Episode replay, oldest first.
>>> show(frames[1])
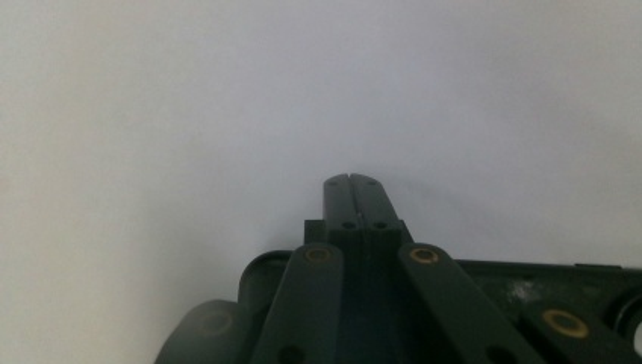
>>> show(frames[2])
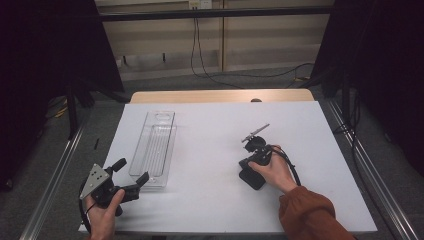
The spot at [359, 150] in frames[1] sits 5 in from the camera.
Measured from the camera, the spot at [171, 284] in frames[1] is 5 in away.
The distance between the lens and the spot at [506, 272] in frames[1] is 3 in.
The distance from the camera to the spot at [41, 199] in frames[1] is 5 in.
